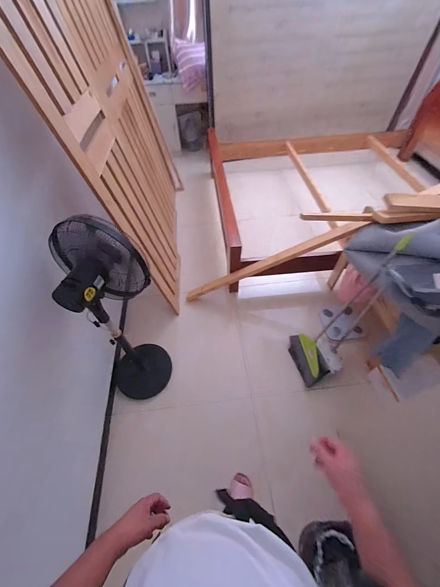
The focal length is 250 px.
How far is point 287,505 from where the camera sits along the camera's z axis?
112.8 cm

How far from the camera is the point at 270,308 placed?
5.521ft

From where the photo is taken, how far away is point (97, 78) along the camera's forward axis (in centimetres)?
111.8

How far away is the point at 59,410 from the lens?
1.018m

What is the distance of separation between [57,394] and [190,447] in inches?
27.91

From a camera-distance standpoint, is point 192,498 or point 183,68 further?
point 183,68

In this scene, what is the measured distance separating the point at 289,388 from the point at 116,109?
1753 millimetres

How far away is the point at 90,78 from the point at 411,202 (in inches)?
56.65

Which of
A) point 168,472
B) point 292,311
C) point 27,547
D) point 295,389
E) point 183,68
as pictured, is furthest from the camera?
point 183,68

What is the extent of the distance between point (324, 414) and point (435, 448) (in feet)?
1.991

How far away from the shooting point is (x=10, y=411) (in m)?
0.828

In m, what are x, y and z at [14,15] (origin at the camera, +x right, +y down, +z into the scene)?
(-0.568, -0.767, 0.680)

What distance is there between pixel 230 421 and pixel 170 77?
280.9 cm

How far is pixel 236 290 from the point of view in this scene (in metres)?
1.722

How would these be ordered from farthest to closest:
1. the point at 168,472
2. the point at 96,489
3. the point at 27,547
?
the point at 168,472 > the point at 96,489 > the point at 27,547

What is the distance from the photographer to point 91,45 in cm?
113.2

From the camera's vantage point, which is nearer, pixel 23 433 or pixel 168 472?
pixel 23 433

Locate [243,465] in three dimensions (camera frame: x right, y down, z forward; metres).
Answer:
(0.121, 0.878, 1.262)

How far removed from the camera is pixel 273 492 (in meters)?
1.166

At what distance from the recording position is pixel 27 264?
0.892 m

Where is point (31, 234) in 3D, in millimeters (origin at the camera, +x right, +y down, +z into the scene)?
(-719, -223, 942)

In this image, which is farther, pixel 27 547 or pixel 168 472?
pixel 168 472

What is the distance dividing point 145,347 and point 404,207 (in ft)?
4.592
